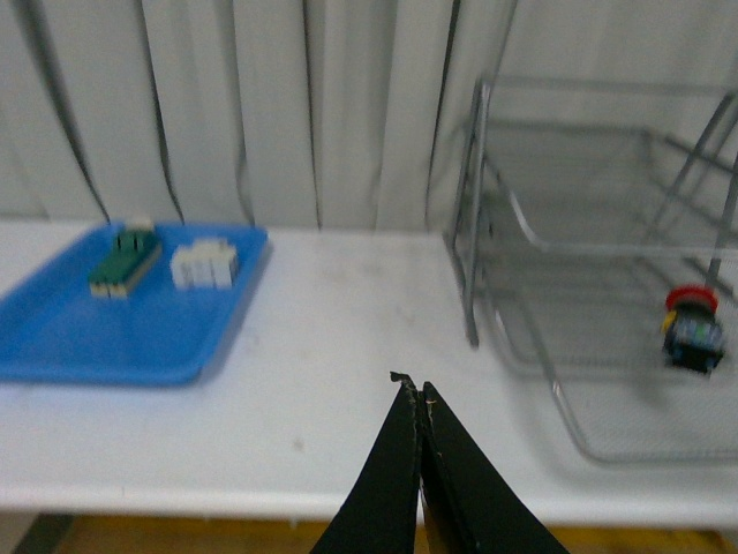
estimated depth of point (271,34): 22.7 inches
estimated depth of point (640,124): 25.0 inches
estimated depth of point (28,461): 14.7 inches
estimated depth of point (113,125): 25.5 inches
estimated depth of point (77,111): 25.1 inches
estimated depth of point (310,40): 23.5 inches
